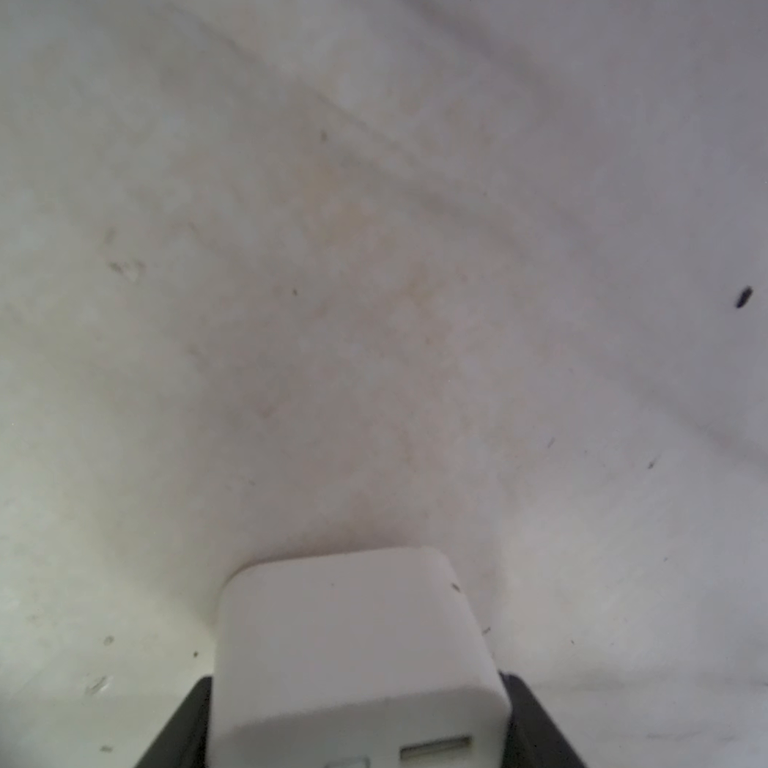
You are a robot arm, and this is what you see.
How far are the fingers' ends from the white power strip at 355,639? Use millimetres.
22
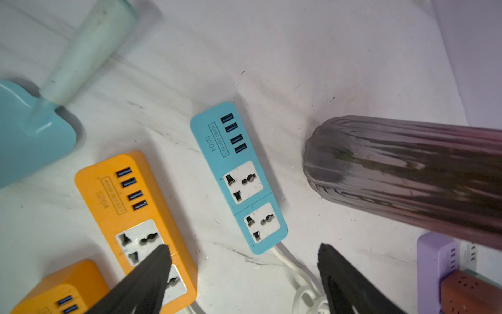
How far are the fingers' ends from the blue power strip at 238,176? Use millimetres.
93
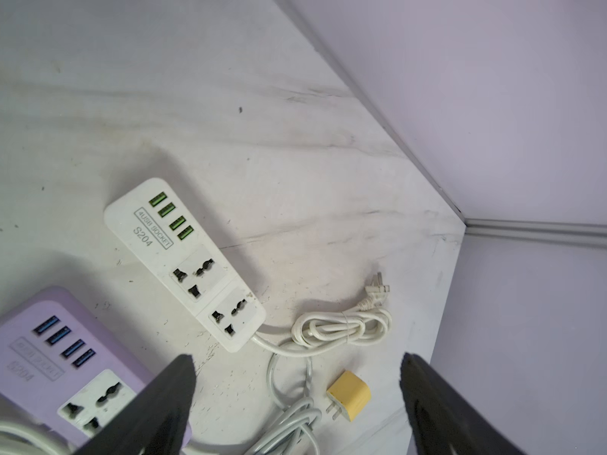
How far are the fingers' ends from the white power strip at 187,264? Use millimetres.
151
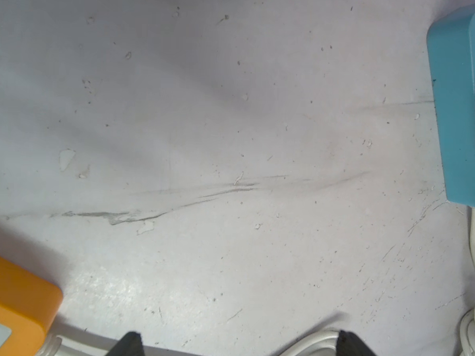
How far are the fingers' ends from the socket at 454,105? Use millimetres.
242
